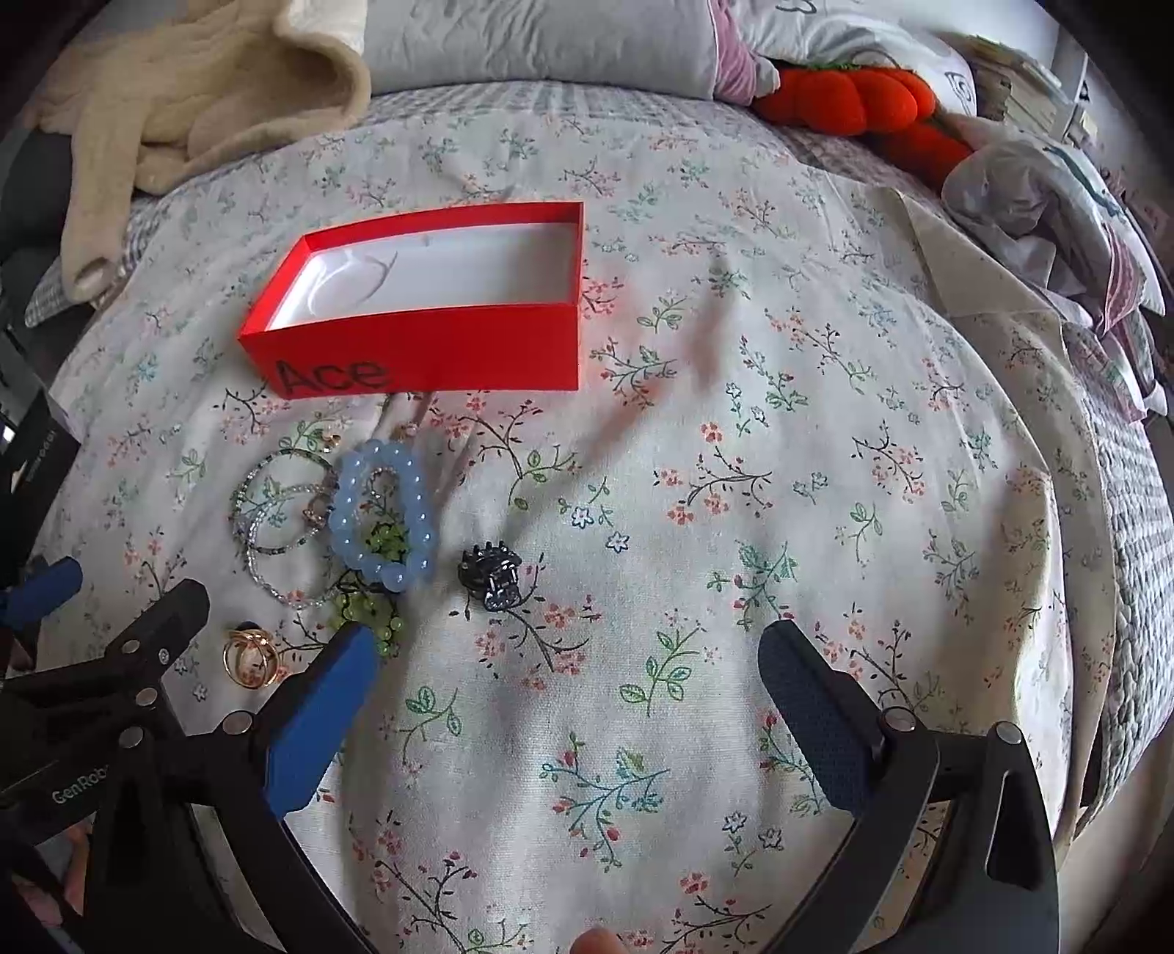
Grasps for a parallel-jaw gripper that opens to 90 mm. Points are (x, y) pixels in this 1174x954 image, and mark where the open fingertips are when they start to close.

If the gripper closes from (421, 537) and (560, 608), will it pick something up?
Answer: Yes

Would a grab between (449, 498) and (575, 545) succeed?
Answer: No

